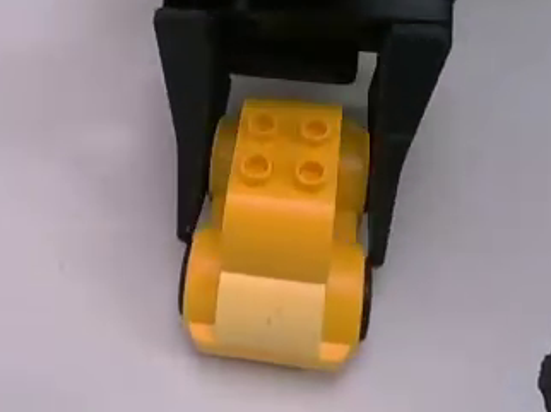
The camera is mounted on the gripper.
Q1. Relative to the gripper, how far over to the left or right is the yellow curved block located at (278, 269)?
1) 2 centimeters to the left 2) 2 centimeters to the right
A1. 2

Q2. Measured only along the gripper's pointing direction, how far away from the fingertips is the yellow curved block located at (278, 269)?
1) 9 centimeters 2) 5 centimeters 3) 7 centimeters
A2. 1

